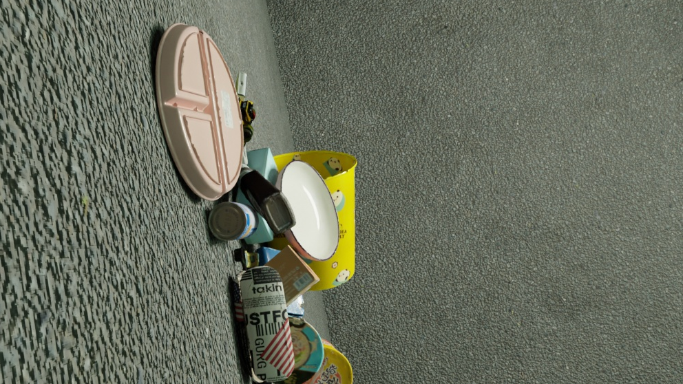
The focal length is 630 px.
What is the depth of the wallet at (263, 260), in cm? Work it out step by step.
Opposite edges: (264, 246), (297, 317)
Physical span: about 15.3 cm
Apparent span = sqrt((297 - 264)^2 + (317 - 246)^2) = 78 px
Distance = focal length * physical span / apparent span = 630 * 15.3 / 78 = 123.6 cm
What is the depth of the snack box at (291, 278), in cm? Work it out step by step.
Opposite edges: (274, 256), (304, 293)
Physical span: about 8.4 cm
Apparent span = sqrt((304 - 274)^2 + (293 - 256)^2) = 48 px
Distance = focal length * physical span / apparent span = 630 * 8.4 / 48 = 110.2 cm
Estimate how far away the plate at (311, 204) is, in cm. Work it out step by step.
Opposite edges: (300, 160), (316, 261)
Physical span: about 18.7 cm
Apparent span = sqrt((316 - 300)^2 + (261 - 160)^2) = 102 px
Distance = focal length * physical span / apparent span = 630 * 18.7 / 102 = 115.5 cm
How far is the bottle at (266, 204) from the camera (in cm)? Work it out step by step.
Opposite edges: (242, 166), (290, 228)
Physical span: about 12.5 cm
Apparent span = sqrt((290 - 242)^2 + (228 - 166)^2) = 78 px
Distance = focal length * physical span / apparent span = 630 * 12.5 / 78 = 101.0 cm
